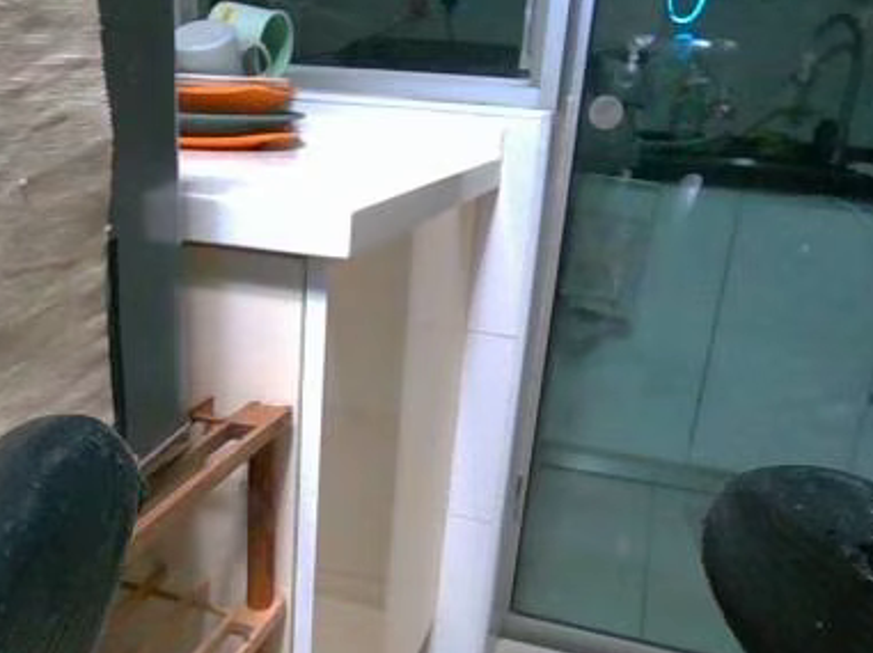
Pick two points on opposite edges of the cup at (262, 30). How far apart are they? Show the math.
True size ≈ 8.7 cm
Edge pixels: (237, 3), (290, 62)
Size in the image = sqrt((290 - 237)^2 + (62 - 3)^2) = 79 px
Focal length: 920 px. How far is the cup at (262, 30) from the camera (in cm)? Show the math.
Distance = focal length * true size / size in the image = 920 * 8.7 / 79 = 101.3 cm
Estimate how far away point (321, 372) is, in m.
0.711
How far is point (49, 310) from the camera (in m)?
0.438
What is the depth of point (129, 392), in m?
0.526
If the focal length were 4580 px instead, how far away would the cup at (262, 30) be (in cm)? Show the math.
Distance = focal length * true size / size in the image = 4580 * 8.7 / 79 = 504.4 cm
